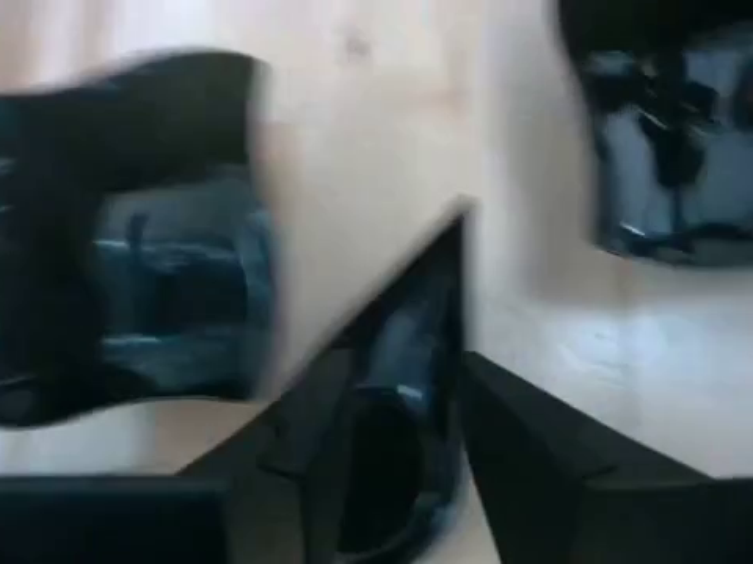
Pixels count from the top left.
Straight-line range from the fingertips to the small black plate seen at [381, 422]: 0.012 metres.
